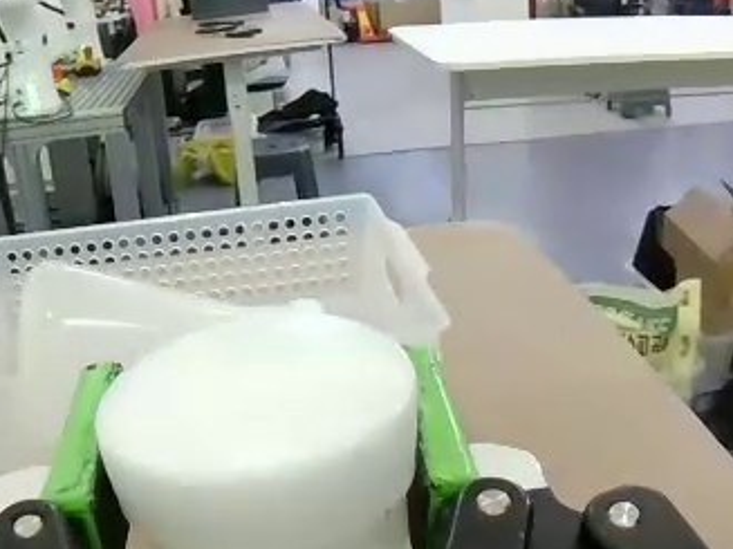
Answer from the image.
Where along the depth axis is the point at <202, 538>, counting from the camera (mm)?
112 millimeters
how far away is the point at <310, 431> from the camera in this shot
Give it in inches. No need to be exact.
5 inches
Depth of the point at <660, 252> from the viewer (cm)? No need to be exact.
205 centimeters
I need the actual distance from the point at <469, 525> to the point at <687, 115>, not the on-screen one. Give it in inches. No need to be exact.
193 inches
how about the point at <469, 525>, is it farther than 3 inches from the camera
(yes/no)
yes
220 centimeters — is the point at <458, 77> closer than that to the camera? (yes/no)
yes
